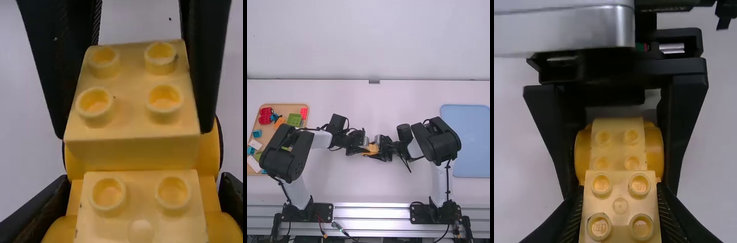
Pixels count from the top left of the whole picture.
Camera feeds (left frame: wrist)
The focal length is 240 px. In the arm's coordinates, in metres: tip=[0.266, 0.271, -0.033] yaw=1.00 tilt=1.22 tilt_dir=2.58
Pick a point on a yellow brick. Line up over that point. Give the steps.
Yellow brick: pixel (133, 87)
Spot straight below the gripper: (146, 187)
Offset right in the image ≈ -0.002 m
Offset up in the image ≈ 0.007 m
Image right, in the arm's axes = (cos(yaw), sin(yaw)) = (cos(1.00), sin(1.00)) = (0.540, 0.841)
Image up, in the arm's axes = (-sin(yaw), cos(yaw)) = (-0.841, 0.540)
Move = offset right × image right + offset up × image up = -0.002 × (0.540, 0.841) + 0.007 × (-0.841, 0.540) = (-0.007, 0.002) m
New position = tip + move = (0.266, 0.271) + (-0.007, 0.002) = (0.259, 0.273) m
Distance to move = √((-0.007)² + 0.002²) = 0.007 m
Lined up already (within 0.02 m)? 0.007 < 0.02, so yes
